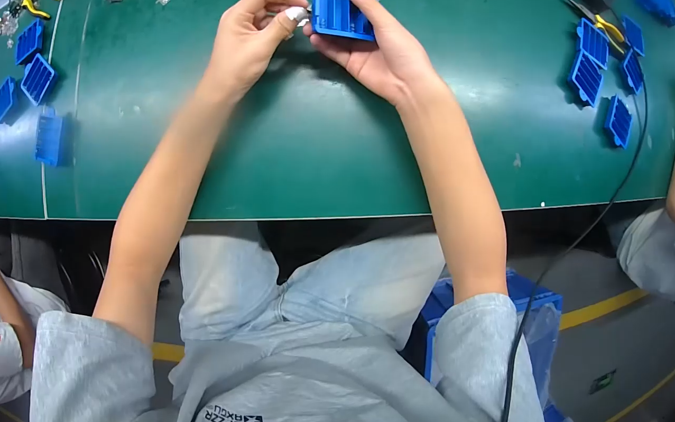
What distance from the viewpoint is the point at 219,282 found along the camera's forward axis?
1.552 ft

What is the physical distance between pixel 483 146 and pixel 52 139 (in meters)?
0.587

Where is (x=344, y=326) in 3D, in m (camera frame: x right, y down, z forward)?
(0.013, 0.176, 0.474)

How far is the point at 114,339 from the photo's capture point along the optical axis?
0.687ft

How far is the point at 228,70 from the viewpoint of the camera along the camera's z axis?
267 millimetres

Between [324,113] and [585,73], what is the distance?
1.305ft

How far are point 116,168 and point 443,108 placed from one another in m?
0.398

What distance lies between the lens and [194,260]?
0.464 meters

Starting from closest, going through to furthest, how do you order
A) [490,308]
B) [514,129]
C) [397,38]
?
[397,38] < [490,308] < [514,129]

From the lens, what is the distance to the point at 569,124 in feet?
1.237

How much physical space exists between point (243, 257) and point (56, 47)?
47.2 centimetres

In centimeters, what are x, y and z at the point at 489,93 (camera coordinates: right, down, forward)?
(19.8, -14.7, 36.6)

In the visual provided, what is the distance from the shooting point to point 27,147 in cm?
33.0

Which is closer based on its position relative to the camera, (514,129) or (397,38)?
(397,38)

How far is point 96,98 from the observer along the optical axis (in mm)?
336

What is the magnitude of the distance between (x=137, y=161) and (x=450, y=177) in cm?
36.9

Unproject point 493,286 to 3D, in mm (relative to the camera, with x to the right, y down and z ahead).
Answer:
(172, 84, 321)

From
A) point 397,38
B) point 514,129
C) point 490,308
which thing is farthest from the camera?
point 514,129

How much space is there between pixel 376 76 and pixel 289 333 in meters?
0.360

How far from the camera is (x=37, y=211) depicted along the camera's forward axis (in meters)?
0.342

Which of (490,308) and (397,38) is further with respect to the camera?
(490,308)

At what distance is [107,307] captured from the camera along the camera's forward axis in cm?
25.3
